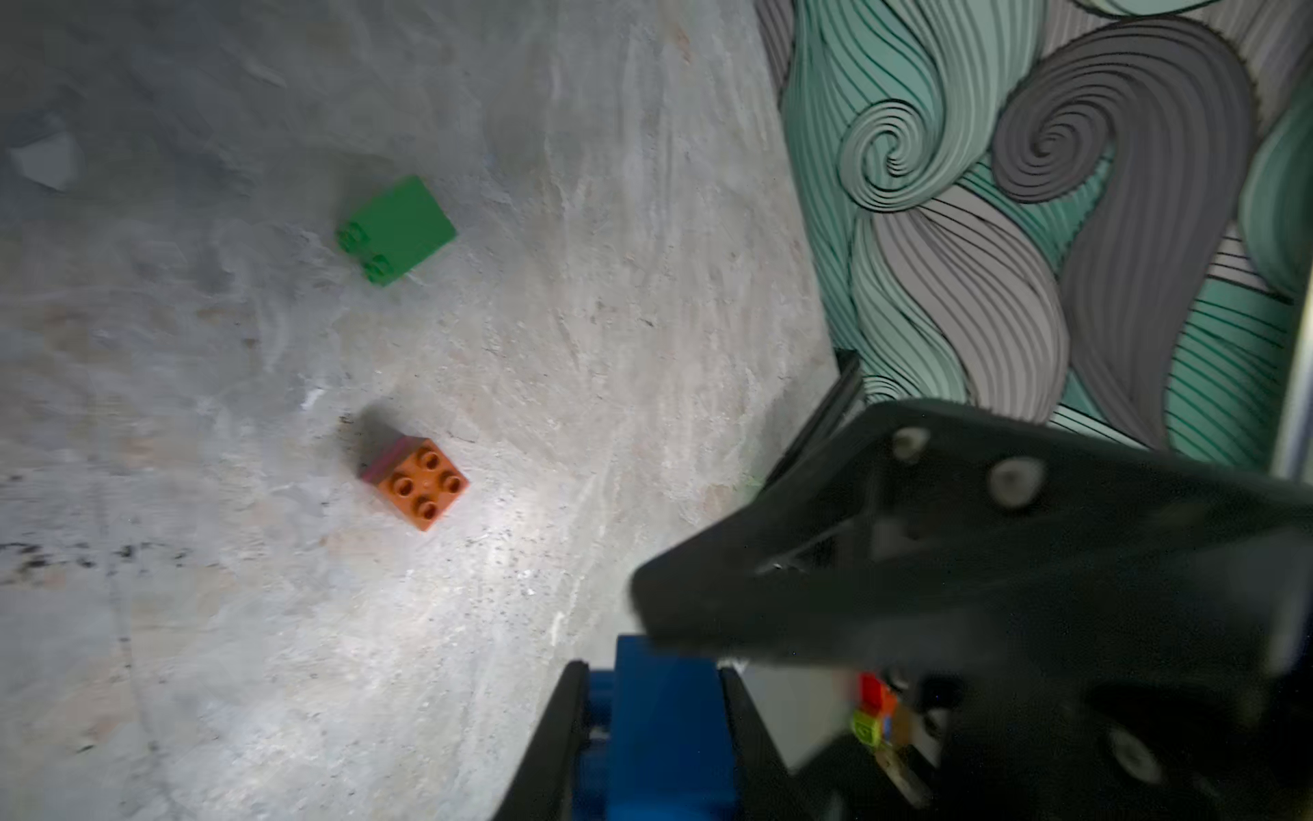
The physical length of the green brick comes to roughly 5cm.
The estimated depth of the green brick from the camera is 23cm.
